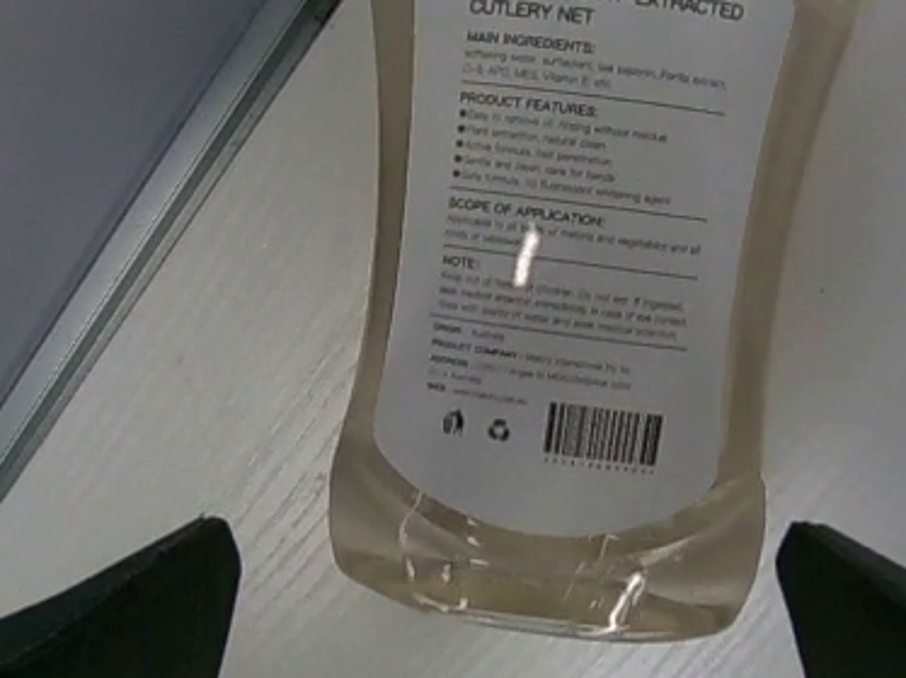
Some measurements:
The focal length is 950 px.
Estimate the distance from the fingertips to the amber pump bottle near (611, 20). Roughly is fine. -> 0.09 metres
